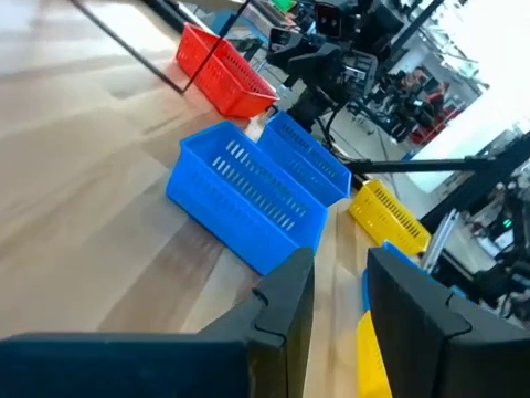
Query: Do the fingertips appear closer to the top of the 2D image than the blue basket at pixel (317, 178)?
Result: No.
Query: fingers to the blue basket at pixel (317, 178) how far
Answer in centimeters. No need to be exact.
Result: 40 centimeters from the fingertips.
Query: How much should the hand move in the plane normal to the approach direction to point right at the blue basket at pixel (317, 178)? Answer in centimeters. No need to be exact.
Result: Move the gripper 1 centimeter to the left and 8 centimeters down.
